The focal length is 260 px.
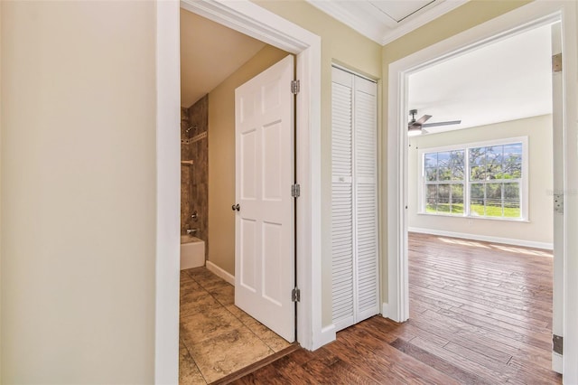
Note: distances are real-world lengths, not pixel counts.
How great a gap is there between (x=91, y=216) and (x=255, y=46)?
2.00m

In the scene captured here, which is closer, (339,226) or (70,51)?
(70,51)

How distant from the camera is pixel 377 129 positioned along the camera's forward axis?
2.30m

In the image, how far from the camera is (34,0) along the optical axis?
104 cm

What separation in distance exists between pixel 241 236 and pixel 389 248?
51.5 inches

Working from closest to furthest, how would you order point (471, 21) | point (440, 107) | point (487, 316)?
1. point (471, 21)
2. point (487, 316)
3. point (440, 107)

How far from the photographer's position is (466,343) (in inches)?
74.0

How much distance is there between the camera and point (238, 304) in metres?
2.42

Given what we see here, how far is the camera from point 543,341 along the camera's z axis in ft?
6.26

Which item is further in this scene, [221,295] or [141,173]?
[221,295]

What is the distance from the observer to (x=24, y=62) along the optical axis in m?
1.03

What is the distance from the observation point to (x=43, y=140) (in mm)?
1056

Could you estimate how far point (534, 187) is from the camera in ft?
16.8

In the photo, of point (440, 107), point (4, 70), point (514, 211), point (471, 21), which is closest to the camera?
point (4, 70)

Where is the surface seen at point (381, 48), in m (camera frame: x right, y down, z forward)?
(0.81, -1.27, 2.28)

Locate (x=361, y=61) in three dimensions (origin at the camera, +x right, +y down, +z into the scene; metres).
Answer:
(0.60, -1.07, 2.13)

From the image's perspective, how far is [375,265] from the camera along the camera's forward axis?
229 centimetres

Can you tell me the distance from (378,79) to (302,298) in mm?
1938

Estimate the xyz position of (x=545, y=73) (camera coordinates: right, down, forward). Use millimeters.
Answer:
(3088, -1432, 3125)

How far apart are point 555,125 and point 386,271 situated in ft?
4.92

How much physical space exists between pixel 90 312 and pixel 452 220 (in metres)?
7.07

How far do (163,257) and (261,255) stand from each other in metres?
0.98

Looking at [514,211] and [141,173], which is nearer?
[141,173]
